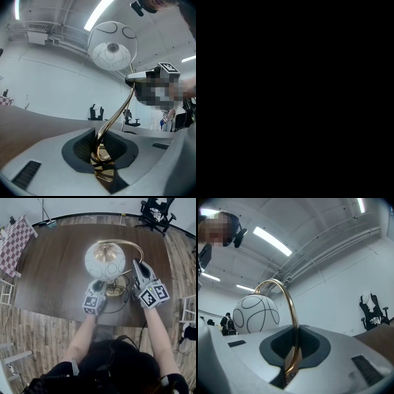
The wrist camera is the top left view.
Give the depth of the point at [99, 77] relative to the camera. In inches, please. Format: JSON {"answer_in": 100.1}
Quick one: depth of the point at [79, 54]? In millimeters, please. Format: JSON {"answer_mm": 1759}
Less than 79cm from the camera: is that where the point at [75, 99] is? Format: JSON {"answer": false}
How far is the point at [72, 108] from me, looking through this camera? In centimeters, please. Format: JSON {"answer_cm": 180.0}
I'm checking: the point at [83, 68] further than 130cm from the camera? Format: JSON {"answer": true}
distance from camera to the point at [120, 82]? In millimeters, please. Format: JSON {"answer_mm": 3342}
